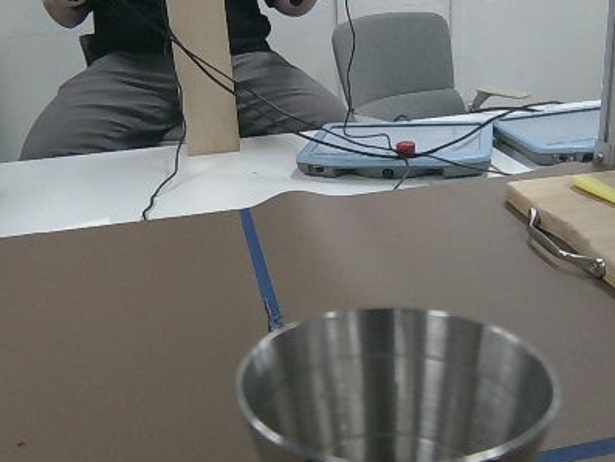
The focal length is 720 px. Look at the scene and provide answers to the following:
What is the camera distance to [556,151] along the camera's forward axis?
1.070 m

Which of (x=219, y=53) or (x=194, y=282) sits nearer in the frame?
(x=194, y=282)

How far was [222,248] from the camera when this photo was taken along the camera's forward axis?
1.984ft

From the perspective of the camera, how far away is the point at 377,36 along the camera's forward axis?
2131mm

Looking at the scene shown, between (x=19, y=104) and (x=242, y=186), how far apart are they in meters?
1.615

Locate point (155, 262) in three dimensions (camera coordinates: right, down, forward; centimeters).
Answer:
(-12.2, 2.6, 58.7)

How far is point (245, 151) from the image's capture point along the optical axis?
1.289m

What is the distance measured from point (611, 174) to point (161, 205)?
62.5cm

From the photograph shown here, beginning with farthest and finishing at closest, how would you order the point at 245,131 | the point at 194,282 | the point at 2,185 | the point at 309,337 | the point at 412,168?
the point at 245,131, the point at 2,185, the point at 412,168, the point at 194,282, the point at 309,337

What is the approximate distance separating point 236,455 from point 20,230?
0.730 m

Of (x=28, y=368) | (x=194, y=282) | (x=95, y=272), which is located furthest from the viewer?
(x=95, y=272)

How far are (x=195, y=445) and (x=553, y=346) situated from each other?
215 mm

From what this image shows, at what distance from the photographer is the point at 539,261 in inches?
21.13

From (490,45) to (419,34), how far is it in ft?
1.957

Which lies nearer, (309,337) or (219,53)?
(309,337)

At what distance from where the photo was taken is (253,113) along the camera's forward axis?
1485 millimetres

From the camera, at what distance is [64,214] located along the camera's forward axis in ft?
3.399

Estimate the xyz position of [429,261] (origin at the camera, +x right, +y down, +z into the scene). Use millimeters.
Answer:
(94, 23, 551)

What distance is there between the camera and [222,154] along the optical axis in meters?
1.277

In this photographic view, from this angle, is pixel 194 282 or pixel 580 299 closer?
pixel 580 299

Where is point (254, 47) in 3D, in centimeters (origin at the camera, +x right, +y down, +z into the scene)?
(-11.9, -41.7, 163.5)

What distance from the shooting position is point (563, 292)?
487 mm

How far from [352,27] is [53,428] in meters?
1.809
